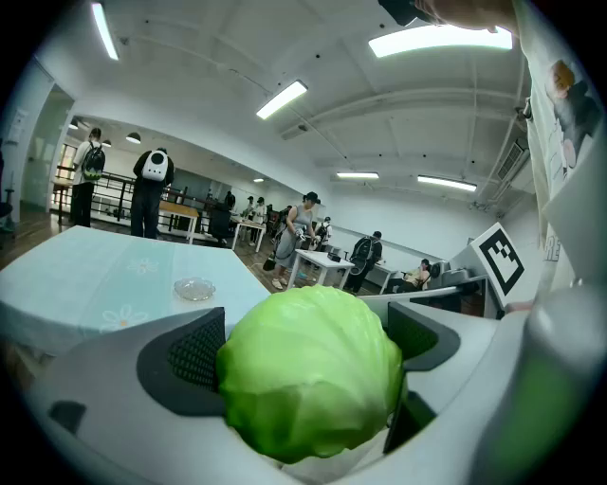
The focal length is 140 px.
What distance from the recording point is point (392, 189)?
12.767ft

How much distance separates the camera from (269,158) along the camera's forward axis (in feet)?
11.224

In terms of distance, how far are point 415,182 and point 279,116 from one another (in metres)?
3.784

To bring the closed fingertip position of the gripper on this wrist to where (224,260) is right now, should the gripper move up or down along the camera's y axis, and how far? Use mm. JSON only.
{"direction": "down", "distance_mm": 71}

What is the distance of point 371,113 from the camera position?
5.942 feet

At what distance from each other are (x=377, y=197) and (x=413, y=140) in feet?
7.477

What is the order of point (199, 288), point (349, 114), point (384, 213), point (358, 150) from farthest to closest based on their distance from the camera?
1. point (384, 213)
2. point (358, 150)
3. point (349, 114)
4. point (199, 288)

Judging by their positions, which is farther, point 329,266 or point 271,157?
point 271,157

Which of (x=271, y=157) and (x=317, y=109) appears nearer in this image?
(x=317, y=109)

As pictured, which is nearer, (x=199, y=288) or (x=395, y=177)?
(x=199, y=288)

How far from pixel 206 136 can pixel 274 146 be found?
171.5cm

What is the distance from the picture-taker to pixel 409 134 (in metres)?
1.916

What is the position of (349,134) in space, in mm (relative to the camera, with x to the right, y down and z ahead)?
(981, -2317, 2646)

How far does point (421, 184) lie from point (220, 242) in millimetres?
5015

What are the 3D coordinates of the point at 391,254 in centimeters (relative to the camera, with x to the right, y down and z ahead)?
(252.5, 39.8, 381.0)

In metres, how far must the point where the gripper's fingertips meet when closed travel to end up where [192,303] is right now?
0.521

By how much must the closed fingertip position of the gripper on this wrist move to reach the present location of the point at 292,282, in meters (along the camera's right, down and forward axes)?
(-0.186, 0.575, 1.976)

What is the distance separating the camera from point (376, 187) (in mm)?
3976

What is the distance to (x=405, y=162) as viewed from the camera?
8.765ft

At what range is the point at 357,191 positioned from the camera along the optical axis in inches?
184.79

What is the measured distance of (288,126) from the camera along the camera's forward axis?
297.5cm

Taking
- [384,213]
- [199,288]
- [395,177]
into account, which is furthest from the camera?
[384,213]

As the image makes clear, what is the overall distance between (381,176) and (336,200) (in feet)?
6.270

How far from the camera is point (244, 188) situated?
5613 mm

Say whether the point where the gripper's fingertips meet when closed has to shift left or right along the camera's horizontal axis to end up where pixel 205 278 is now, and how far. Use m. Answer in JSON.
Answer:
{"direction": "left", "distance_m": 0.469}

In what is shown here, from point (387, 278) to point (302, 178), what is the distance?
3727 millimetres

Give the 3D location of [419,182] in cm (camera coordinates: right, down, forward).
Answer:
(300.2, -152.9, 300.6)
